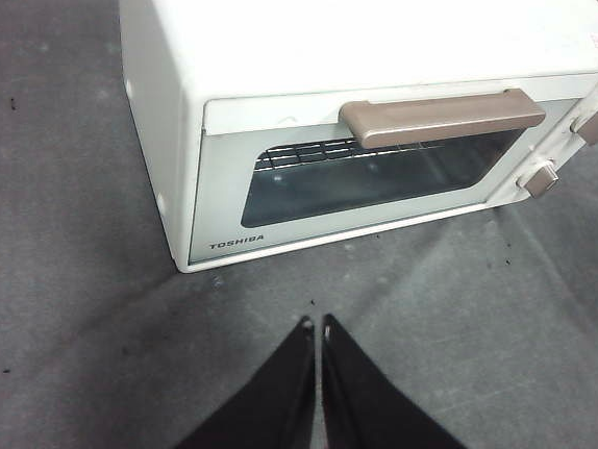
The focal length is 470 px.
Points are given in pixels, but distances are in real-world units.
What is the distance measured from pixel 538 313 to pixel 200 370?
0.317 m

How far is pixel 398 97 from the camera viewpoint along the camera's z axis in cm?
26.0

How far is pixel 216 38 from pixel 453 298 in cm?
31.6

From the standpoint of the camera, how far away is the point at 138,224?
0.399 metres

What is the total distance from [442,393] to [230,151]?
0.860 feet

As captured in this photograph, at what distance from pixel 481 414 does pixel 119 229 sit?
12.89 inches

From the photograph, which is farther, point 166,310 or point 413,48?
point 166,310

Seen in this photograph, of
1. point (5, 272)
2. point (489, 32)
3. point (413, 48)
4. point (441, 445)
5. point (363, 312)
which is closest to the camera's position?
point (441, 445)

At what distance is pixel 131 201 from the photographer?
0.410 m

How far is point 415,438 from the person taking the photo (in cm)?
6.9

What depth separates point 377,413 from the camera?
0.247 feet

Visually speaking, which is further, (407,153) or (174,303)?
(407,153)

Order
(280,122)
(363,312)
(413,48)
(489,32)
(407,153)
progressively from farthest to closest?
(407,153)
(363,312)
(489,32)
(413,48)
(280,122)

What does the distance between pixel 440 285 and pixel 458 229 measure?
0.252 ft

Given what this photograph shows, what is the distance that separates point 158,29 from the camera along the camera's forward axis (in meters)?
0.243

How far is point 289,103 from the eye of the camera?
23.4 centimetres

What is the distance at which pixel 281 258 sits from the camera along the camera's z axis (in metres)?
0.414

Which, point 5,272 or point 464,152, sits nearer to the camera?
point 5,272

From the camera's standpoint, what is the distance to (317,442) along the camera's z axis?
339mm

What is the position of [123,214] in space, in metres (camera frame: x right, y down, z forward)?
(-0.146, -0.009, 0.401)

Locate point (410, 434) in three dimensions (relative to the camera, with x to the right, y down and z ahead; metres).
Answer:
(0.016, 0.031, 0.070)

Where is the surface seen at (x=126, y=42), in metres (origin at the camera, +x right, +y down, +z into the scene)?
(-0.135, -0.143, 0.376)

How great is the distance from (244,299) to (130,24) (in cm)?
21.9
